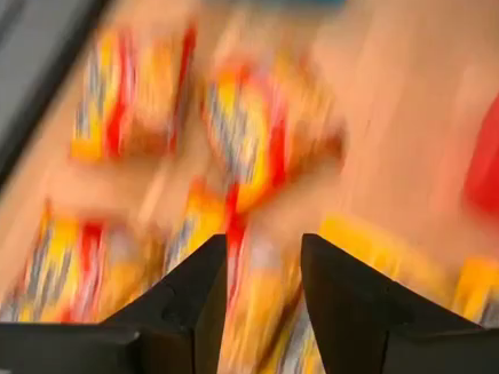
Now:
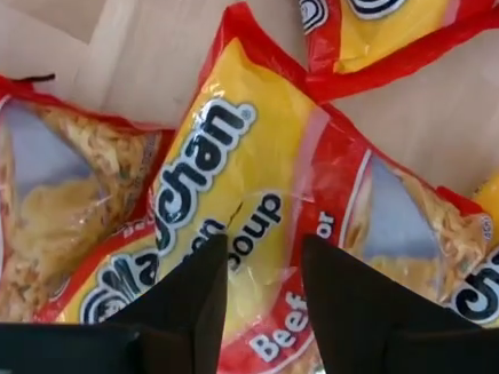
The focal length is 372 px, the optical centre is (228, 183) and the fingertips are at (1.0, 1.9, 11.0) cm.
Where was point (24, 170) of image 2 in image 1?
[114, 245]
